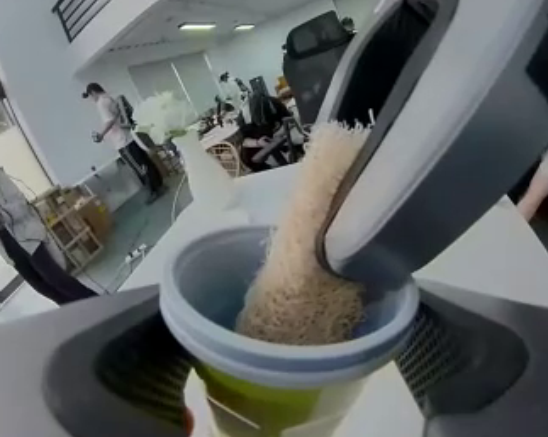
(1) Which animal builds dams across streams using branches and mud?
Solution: Beavers build dams from branches and mud.
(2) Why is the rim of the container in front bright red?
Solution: The rim isn't red; it is a pale blue-grey.
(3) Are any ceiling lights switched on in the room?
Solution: Yes, they are on.
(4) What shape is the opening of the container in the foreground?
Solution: The opening is round.
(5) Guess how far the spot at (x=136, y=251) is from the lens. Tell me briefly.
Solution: The depth is 2.3 metres.
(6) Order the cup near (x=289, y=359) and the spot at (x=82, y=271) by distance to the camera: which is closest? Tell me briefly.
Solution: The cup near (x=289, y=359) is closest.
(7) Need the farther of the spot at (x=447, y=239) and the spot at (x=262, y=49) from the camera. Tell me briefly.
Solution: The spot at (x=262, y=49) is farther.
